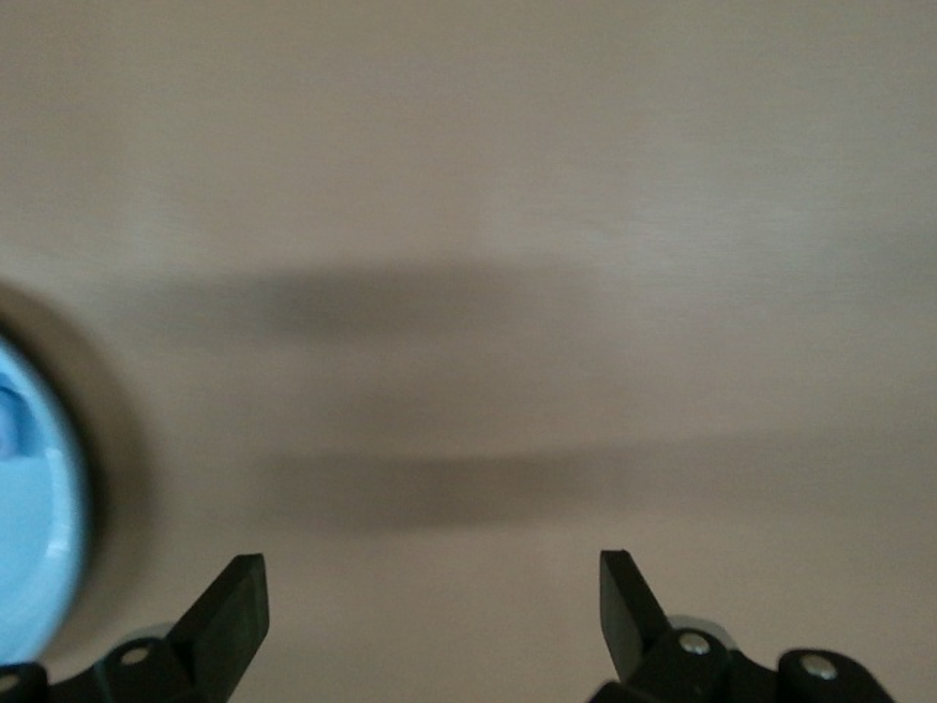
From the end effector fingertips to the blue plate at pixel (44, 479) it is 20.3 centimetres.
